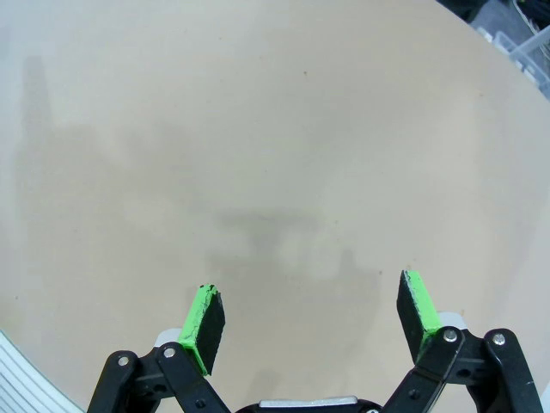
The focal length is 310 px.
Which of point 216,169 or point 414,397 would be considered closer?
point 414,397

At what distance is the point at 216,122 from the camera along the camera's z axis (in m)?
0.26

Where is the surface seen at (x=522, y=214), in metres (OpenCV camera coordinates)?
(0.277, 0.002, 0.274)

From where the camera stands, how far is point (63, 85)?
0.25m

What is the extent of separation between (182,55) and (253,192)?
5.95 inches

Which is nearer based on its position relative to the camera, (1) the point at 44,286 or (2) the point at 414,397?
(2) the point at 414,397

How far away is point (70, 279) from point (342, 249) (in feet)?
0.80

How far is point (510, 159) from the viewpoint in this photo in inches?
10.97

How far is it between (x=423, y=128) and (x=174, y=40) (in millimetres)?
258

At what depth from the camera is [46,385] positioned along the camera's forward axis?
0.22 meters

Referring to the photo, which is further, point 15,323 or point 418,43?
point 418,43

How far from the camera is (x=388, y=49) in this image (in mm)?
279

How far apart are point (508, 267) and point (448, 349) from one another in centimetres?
27.6

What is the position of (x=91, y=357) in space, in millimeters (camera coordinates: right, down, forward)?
(-170, 133, 231)

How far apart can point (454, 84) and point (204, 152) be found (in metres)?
0.27

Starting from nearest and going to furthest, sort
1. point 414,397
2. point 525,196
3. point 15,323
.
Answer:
1. point 414,397
2. point 15,323
3. point 525,196

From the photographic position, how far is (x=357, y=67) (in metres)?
0.27

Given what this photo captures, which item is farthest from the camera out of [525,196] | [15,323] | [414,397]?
[525,196]

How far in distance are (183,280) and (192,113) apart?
0.470 ft

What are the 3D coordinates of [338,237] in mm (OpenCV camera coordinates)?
(52, 20, 257)

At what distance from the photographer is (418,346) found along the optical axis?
0.310ft

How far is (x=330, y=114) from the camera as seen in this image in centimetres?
26.7

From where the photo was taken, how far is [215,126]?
0.26 metres
